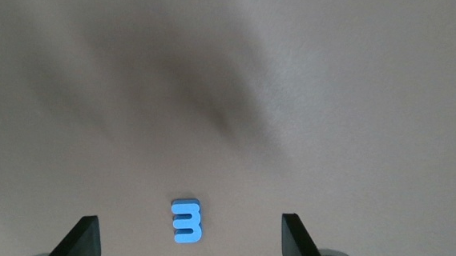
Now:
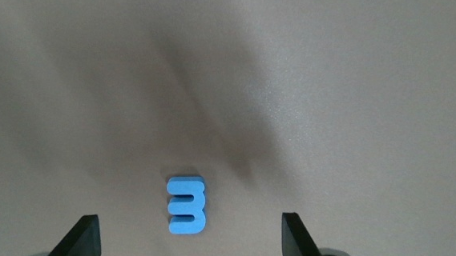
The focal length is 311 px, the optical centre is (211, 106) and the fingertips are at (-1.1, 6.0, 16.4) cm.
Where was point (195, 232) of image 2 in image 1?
[194, 241]
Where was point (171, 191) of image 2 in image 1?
[175, 211]
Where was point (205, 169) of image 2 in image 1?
[200, 193]
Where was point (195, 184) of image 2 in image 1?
[192, 206]
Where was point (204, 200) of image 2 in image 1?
[200, 217]
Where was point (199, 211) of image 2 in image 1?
[197, 225]
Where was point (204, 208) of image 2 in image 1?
[201, 223]
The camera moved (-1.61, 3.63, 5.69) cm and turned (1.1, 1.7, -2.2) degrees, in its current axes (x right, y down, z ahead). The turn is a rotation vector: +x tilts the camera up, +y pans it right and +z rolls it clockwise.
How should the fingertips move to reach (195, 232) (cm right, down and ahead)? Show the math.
Same point in image 1: (194, 241)
Lens distortion: small
With the camera's turn undone = (194, 241) rotated by (-1.1, -1.7, 2.2) degrees = (179, 248)
Shift in x = 179 − 195 = -16 px
Pixels from centre = 179 − 211 = -32 px
Depth = (focal length × move right − pixels from centre × move ahead) ÷ shift = (311 × (-1.61) − (-32) × 5.69) ÷ (-16) = (-500.71 − (-182.08)) ÷ (-16) = -318.63 ÷ (-16) = 19.9 cm
Right of the camera = (x − centre x) × depth ÷ focal length = (195 − 211) × 19.9 ÷ 311 = -1.0 cm
Down from the camera = (y − centre y) × depth ÷ focal length = (232 − 106) × 19.9 ÷ 311 = 8.1 cm
Offset = (right, down, depth) − fingertips = (-1.0, 8.1, 19.9) − (-1.1, 6.0, 16.4) = (0.1, 2.1, 3.5) cm
Is that point where the fingertips would close? no
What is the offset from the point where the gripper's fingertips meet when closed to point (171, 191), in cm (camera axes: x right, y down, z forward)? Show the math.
Same point in image 1: (175, 211)
Lens distortion: small
With the camera's turn undone = (175, 211) rotated by (-1.1, -1.7, 2.2) degrees = (161, 216)
Shift in y = 216 − 191 = 25 px
Pixels from centre = 216 − 106 = 110 px
Depth = (focal length × move down − pixels from centre × move ahead) ÷ shift = (311 × 3.63 − 110 × 5.69) ÷ 25 = (1128.93 − 625.9) ÷ 25 = 503.03 ÷ 25 = 20.1 cm
Right of the camera = (x − centre x) × depth ÷ focal length = (171 − 211) × 20.1 ÷ 311 = -2.6 cm
Down from the camera = (y − centre y) × depth ÷ focal length = (191 − 106) × 20.1 ÷ 311 = 5.5 cm
Offset = (right, down, depth) − fingertips = (-2.6, 5.5, 20.1) − (-1.1, 6.0, 16.4) = (-1.5, -0.5, 3.7) cm
Is that point where the fingertips would close? no
